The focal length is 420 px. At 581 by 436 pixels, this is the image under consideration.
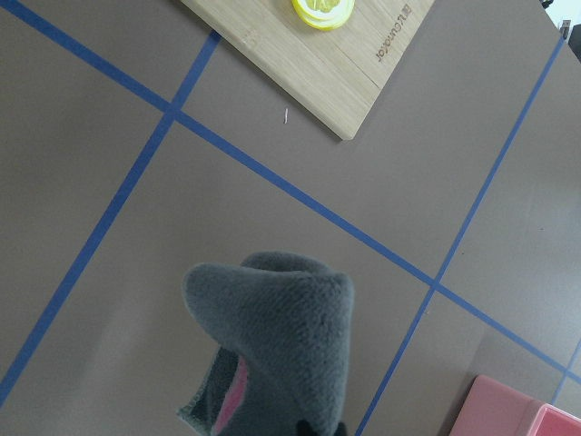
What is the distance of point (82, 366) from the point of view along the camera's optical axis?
373 mm

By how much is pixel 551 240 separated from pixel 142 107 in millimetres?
628

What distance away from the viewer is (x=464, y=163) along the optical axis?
54.8cm

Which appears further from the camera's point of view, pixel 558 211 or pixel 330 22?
pixel 558 211

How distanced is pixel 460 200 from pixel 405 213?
0.309 ft

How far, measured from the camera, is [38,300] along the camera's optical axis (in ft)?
1.15

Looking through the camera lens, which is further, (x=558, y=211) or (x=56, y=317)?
(x=558, y=211)

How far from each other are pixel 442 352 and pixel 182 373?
14.27 inches

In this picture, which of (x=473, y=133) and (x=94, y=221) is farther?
(x=473, y=133)

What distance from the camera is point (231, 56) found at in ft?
1.28

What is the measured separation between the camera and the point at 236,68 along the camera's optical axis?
39.4 cm

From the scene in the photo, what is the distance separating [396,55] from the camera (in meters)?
0.46

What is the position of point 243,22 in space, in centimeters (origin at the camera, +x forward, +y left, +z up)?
(37.7, 4.2, 17.7)

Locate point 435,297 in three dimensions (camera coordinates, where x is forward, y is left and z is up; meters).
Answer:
(0.563, -0.192, -0.103)

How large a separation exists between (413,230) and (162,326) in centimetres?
31.4

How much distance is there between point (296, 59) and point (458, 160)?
26.3cm

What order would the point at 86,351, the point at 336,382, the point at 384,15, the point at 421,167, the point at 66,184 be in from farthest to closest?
the point at 421,167 → the point at 384,15 → the point at 86,351 → the point at 66,184 → the point at 336,382

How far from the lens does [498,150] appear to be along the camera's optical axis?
1.881 ft

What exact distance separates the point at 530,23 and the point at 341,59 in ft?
1.04

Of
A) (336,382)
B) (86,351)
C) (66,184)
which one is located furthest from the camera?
(86,351)

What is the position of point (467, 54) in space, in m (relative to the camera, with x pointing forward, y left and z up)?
(0.520, -0.217, 0.205)

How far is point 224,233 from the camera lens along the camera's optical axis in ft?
1.36

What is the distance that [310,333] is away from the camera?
0.14 m
